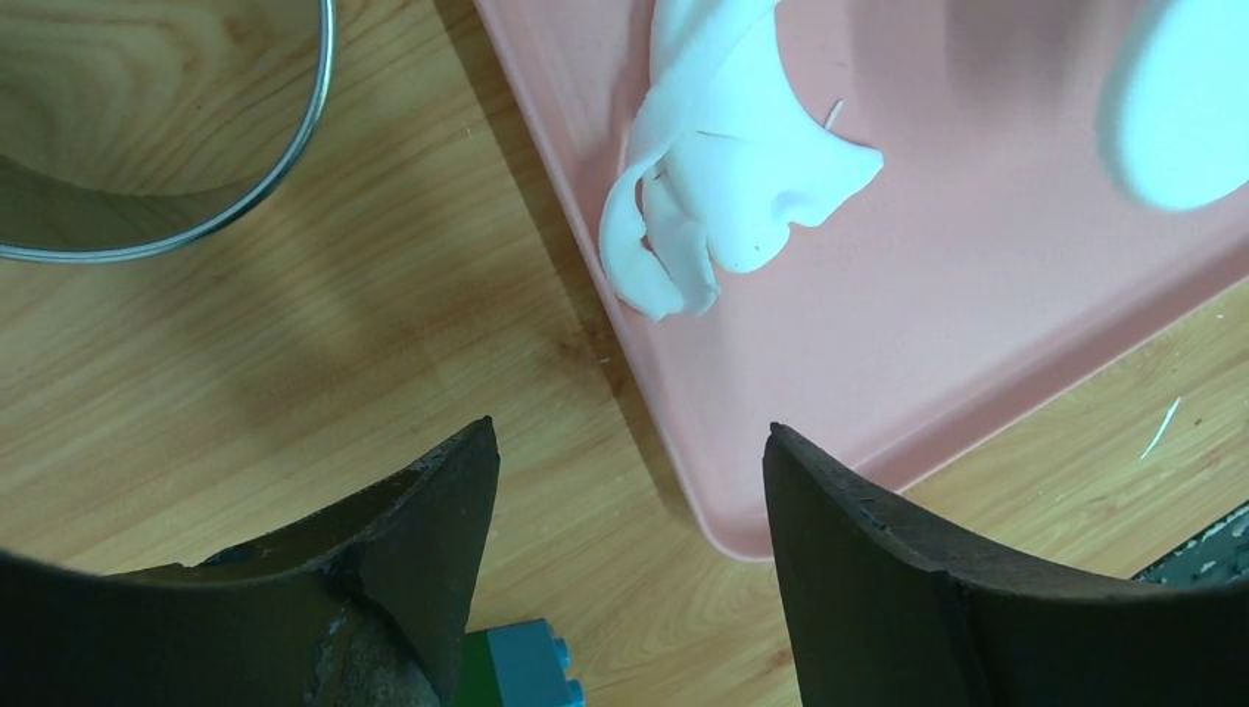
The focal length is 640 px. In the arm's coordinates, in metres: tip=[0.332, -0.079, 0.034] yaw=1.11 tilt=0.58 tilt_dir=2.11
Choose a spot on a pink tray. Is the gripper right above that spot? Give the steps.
Pink tray: pixel (986, 279)
Going straight down, the gripper lands at: (597, 387)
Offset right in the picture: about 0.132 m
Offset up in the picture: about 0.020 m
Picture right, in the arm's axes = (cos(yaw), sin(yaw)) = (cos(1.11), sin(1.11)) = (0.445, 0.896)
Picture up, in the arm's axes = (-sin(yaw), cos(yaw)) = (-0.896, 0.445)
Move = offset right * picture right + offset up * picture up = 0.132 * (0.445, 0.896) + 0.020 * (-0.896, 0.445) = (0.041, 0.127) m
Goal = tip + move = (0.332, -0.079) + (0.041, 0.127) = (0.373, 0.048) m
Length of the move = sqrt(0.041^2 + 0.127^2) = 0.133 m
Lined up (within 0.02 m)? 0.133 >= 0.02, so no
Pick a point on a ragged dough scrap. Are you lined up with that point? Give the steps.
Ragged dough scrap: pixel (743, 170)
Going straight down, the gripper lands at: (597, 387)
Offset right in the picture: about 0.033 m
Offset up in the picture: about 0.057 m
Picture right, in the arm's axes = (cos(yaw), sin(yaw)) = (cos(1.11), sin(1.11)) = (0.445, 0.896)
Picture up, in the arm's axes = (-sin(yaw), cos(yaw)) = (-0.896, 0.445)
Move = offset right * picture right + offset up * picture up = 0.033 * (0.445, 0.896) + 0.057 * (-0.896, 0.445) = (-0.036, 0.055) m
Goal = tip + move = (0.332, -0.079) + (-0.036, 0.055) = (0.296, -0.024) m
Length of the move = sqrt((-0.036)^2 + 0.055^2) = 0.066 m
Lined up (within 0.02 m)? 0.066 >= 0.02, so no
